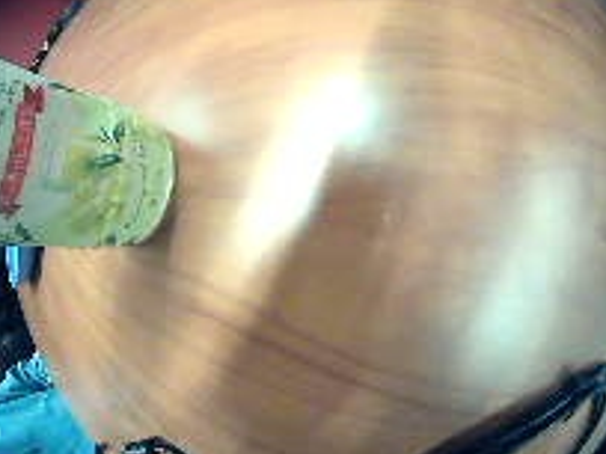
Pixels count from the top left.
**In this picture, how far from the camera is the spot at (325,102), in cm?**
7.3 cm.

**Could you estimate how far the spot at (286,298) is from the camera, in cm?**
7.4 cm.

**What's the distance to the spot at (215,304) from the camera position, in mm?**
81 mm.

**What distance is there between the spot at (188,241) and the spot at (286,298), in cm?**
4.8 cm.

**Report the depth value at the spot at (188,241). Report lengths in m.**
0.086 m.

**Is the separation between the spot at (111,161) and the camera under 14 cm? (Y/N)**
Y.

